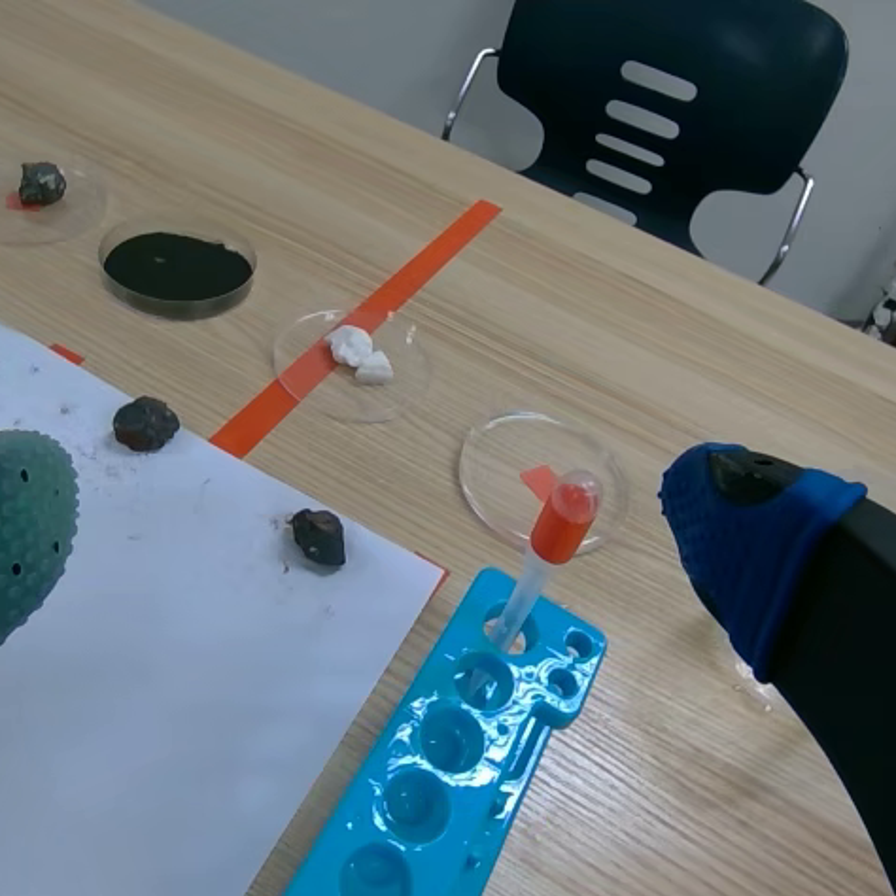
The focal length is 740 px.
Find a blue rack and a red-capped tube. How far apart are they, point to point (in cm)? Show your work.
Blue rack: pixel (447, 777), depth ≈ 20.5 cm
Red-capped tube: pixel (552, 539), depth ≈ 19.1 cm
Gap across the image ≈ 7.3 cm
Depth gap = 20.5 − 19.1 = 1.4 cm
Straight-line distance = √(gap across the image² + depth gap²) = √(7.3² + 1.4²) = 7.4 cm
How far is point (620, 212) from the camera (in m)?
1.202
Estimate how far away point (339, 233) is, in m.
0.491
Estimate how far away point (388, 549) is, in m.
0.334
